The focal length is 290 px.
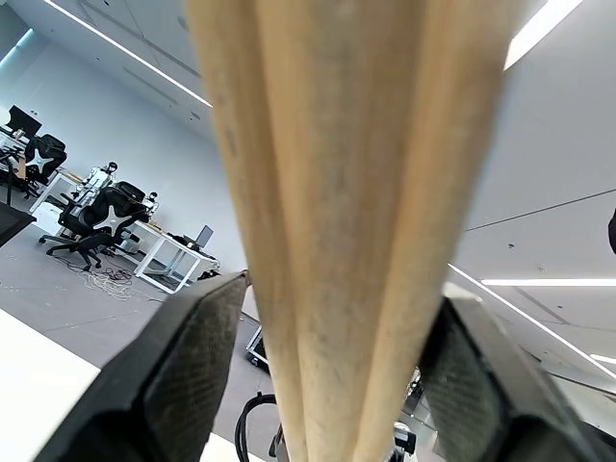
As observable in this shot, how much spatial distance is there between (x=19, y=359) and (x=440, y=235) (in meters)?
0.643

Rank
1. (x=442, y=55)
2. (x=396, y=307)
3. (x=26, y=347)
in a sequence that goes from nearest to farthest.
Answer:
(x=442, y=55), (x=396, y=307), (x=26, y=347)

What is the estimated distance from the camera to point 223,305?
0.082 meters

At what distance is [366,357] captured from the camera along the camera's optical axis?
0.231 feet

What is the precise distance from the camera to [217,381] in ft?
0.257

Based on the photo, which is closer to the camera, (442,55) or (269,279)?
(442,55)

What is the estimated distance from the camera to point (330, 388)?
0.249 ft

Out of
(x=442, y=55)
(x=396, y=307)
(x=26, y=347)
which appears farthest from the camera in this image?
(x=26, y=347)

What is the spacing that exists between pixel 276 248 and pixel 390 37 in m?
0.040

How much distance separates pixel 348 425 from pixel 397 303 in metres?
0.046

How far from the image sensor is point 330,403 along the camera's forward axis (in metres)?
0.079

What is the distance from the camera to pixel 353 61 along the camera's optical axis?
0.036 meters

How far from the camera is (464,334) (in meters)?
0.063

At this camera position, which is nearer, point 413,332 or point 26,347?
point 413,332

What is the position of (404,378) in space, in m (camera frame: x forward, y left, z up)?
(0.073, -0.022, -0.032)

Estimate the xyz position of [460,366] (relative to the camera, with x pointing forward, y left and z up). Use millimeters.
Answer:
(62, -31, -24)

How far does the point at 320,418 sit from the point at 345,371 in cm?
2.1

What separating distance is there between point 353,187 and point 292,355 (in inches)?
1.96

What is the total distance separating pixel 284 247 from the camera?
6.1 centimetres

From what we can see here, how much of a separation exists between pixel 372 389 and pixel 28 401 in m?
0.534

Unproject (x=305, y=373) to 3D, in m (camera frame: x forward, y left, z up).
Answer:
(0.077, 0.003, -0.032)

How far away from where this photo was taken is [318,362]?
0.239 ft

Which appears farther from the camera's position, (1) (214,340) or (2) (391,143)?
(1) (214,340)
